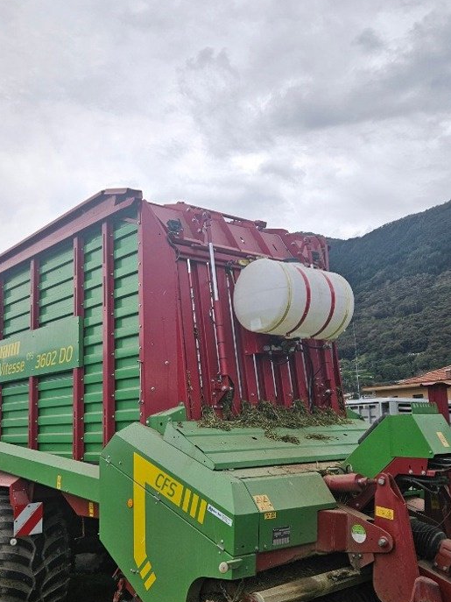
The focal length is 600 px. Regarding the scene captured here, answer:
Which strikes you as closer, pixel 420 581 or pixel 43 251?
pixel 420 581

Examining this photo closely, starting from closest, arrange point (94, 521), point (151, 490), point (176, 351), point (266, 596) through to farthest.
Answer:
point (266, 596) < point (151, 490) < point (176, 351) < point (94, 521)

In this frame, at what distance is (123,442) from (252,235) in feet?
6.75

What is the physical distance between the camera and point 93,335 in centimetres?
442

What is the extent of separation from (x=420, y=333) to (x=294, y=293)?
42794 millimetres

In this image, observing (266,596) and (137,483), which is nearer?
(266,596)

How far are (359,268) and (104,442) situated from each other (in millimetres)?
73776

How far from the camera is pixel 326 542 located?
3.12 meters

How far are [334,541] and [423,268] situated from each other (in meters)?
65.4

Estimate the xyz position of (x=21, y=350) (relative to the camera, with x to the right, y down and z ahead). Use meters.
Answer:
(-1.82, 0.45, 5.29)

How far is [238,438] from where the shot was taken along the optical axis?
3620 millimetres

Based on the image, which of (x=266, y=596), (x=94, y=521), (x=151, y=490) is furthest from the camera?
(x=94, y=521)

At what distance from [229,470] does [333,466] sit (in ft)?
2.56

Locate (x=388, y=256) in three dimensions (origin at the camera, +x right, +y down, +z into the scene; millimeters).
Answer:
(20143, -5442, 75808)

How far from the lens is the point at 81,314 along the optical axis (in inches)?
181

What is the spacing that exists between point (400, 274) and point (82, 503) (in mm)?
65825

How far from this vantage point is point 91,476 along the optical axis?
392cm

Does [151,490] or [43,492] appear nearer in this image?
[151,490]

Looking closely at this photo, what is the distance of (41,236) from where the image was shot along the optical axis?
5207 mm

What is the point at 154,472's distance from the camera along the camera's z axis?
3309 millimetres

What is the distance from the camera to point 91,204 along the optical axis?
457cm

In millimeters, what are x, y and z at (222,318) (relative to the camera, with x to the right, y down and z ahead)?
(-20, 127, 4248)

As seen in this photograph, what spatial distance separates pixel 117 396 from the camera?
4.08 meters
